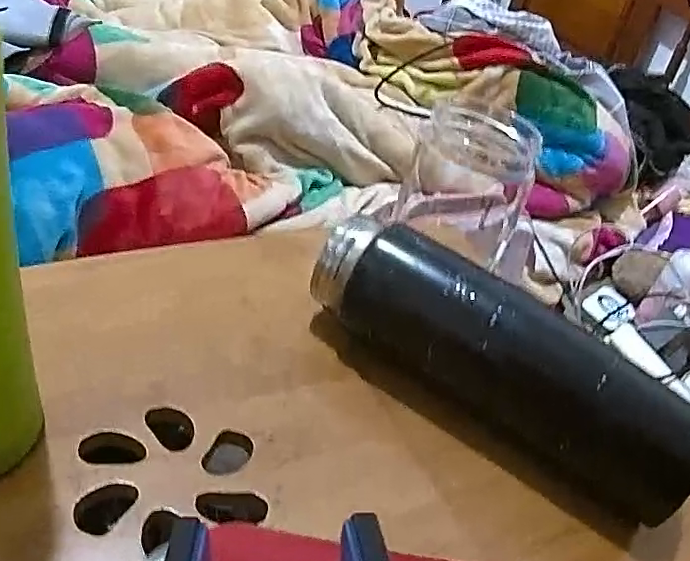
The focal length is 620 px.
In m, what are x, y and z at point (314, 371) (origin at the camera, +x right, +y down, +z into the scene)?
(-0.015, 0.044, 0.297)

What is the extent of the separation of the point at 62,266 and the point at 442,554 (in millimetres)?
249

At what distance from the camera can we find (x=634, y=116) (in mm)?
999

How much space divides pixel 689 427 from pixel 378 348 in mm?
164

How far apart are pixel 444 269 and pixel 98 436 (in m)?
0.17

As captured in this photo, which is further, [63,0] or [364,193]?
[63,0]

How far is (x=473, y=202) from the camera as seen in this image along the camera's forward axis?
0.32 metres

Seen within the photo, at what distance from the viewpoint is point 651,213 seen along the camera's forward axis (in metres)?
0.95

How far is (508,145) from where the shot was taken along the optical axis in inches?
12.44

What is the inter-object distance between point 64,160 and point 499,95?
1.947 ft

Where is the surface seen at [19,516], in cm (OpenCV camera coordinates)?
(-12.1, 8.5, 19.3)

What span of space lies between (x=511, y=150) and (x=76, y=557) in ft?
0.92

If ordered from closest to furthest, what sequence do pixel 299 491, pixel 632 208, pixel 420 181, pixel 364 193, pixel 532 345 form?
pixel 299 491, pixel 532 345, pixel 420 181, pixel 364 193, pixel 632 208

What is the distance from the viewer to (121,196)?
0.50 m

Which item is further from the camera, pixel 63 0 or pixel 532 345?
pixel 63 0

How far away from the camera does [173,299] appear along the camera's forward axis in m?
0.32

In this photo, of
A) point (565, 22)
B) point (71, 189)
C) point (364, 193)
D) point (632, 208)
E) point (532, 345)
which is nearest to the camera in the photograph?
point (532, 345)

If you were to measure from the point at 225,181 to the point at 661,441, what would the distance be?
18.20 inches

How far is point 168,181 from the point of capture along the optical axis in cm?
53.3

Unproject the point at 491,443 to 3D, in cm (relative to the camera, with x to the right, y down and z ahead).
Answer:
(7.3, 7.8, 28.8)

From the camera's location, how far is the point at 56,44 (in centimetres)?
67.1

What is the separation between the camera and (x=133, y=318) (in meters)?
0.30
